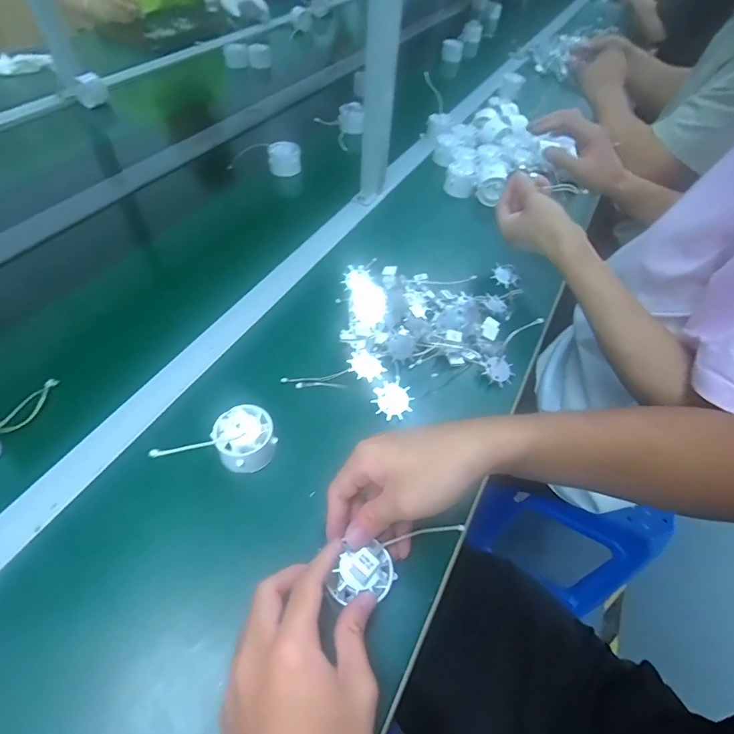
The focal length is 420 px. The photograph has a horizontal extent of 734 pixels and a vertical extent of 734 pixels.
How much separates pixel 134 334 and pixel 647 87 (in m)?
1.184

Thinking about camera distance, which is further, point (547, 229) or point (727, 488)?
point (547, 229)

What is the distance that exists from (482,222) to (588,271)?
27.2cm

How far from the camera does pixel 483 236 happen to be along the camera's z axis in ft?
2.219

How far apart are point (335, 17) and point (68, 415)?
1.483 meters

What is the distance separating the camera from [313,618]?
0.812 ft

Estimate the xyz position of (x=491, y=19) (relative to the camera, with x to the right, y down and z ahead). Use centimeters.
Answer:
(40.9, -114.5, 140.0)

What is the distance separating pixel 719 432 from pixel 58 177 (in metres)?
1.172

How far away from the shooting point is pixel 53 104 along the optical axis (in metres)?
0.817

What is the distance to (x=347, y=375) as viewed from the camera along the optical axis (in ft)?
1.467

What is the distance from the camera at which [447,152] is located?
71.7cm

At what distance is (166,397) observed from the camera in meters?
0.427

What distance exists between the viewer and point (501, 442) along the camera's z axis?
0.291 m

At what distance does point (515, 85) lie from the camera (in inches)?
37.48

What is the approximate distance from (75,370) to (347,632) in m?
0.711

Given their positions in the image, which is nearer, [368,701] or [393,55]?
[368,701]

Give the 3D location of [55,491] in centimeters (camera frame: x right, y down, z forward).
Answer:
(-26.8, 10.7, 36.6)

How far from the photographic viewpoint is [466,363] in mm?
471

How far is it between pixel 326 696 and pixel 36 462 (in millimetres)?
691

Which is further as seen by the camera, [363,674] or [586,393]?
[586,393]

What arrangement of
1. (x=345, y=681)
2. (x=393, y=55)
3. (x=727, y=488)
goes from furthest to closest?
(x=393, y=55) > (x=727, y=488) > (x=345, y=681)

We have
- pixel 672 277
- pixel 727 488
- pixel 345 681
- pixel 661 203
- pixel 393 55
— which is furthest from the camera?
pixel 661 203

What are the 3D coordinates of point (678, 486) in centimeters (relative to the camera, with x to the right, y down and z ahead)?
(22.3, 8.5, 30.3)
